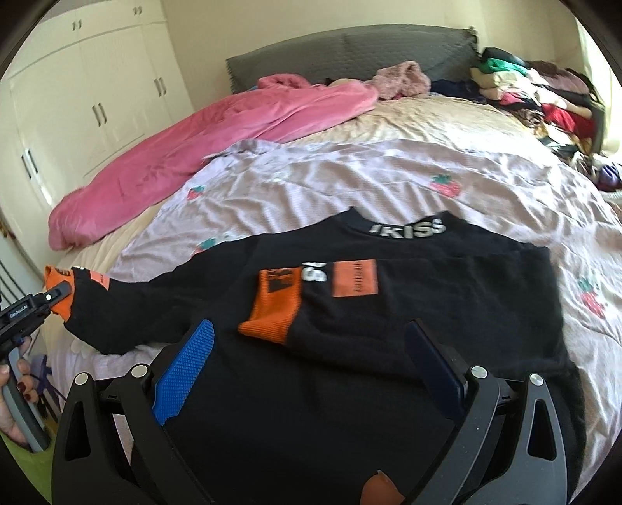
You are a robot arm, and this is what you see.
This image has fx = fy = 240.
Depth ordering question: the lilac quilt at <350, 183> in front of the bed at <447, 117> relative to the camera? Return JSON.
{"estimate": true}
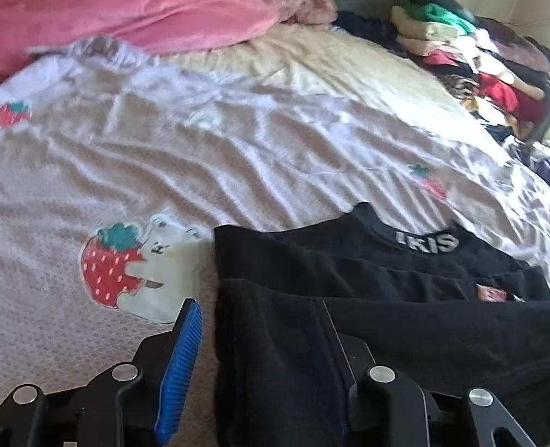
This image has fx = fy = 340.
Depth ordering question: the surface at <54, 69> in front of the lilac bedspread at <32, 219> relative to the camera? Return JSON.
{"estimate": false}
